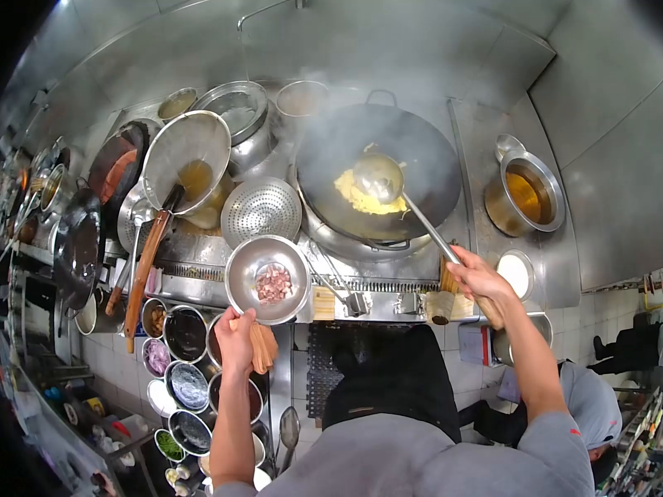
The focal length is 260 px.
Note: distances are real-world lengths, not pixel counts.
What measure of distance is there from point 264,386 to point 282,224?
472 millimetres

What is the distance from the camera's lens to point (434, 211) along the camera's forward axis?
59.0cm

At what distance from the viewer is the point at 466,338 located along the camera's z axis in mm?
1305

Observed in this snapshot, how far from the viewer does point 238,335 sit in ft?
1.248

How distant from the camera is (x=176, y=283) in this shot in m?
0.689

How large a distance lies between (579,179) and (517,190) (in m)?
0.264

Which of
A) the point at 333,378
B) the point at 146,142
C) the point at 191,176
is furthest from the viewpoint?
the point at 333,378

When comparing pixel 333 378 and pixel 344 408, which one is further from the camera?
pixel 333 378

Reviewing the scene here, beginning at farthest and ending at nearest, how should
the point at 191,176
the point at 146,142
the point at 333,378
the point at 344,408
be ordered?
the point at 333,378
the point at 146,142
the point at 191,176
the point at 344,408

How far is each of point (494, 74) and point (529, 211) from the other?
0.596 m

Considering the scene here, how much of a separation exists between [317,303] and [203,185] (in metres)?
0.441

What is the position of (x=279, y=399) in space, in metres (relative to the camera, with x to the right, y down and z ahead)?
(-0.266, 0.713, 1.041)

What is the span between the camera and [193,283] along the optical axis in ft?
2.290

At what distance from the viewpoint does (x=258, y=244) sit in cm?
44.5

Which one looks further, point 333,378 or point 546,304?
point 333,378

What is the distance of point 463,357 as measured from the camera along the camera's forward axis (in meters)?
1.311

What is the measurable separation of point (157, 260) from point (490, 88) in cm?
148.2

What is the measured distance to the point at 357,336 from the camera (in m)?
1.393

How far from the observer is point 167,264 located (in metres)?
0.756

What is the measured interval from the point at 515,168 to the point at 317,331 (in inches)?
48.92

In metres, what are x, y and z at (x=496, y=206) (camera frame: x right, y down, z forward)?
(0.545, -0.144, 0.714)

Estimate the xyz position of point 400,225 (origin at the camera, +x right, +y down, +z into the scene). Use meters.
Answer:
(0.189, -0.065, 0.683)

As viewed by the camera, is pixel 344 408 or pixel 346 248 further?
pixel 346 248
